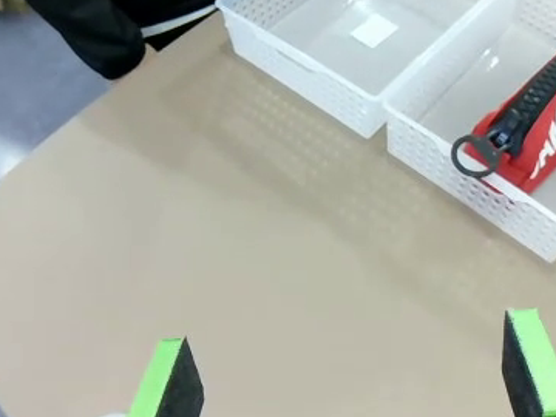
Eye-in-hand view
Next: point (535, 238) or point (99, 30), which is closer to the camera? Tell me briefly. Of point (535, 238) and point (99, 30), nearest the camera position is point (535, 238).
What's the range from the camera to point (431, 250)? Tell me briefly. In camera coordinates, point (431, 250) has a depth of 48.7 cm.
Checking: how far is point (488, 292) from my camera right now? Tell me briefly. The distance from the camera to point (488, 292) is 46.3 cm.
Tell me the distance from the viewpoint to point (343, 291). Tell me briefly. The camera sees point (343, 291) at a depth of 47.4 cm.
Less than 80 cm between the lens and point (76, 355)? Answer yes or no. yes
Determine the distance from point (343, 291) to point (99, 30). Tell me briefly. Straight-line distance, point (343, 291) to point (99, 30): 39.3 cm.
